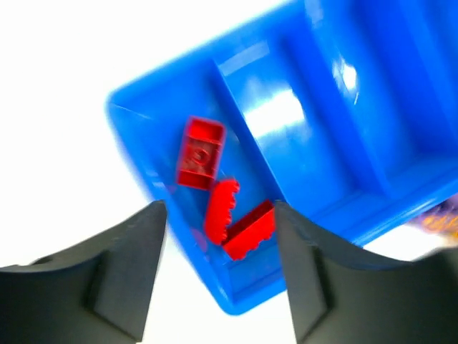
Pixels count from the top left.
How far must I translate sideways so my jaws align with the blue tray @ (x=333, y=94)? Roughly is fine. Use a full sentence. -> Laterally, the blue tray @ (x=333, y=94) lies away from the gripper tips by 10 centimetres right.
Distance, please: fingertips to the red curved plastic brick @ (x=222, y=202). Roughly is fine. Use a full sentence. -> From the fingertips, the distance to the red curved plastic brick @ (x=222, y=202) comes to 11 centimetres.
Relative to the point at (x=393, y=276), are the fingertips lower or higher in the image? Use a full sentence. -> In the image, the fingertips appear higher than the point at (x=393, y=276).
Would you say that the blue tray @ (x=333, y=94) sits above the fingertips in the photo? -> Yes.
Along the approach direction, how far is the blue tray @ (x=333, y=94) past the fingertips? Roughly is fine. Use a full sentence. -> Depth-wise, along the approach, the blue tray @ (x=333, y=94) lies in front of the fingers by 14 centimetres.
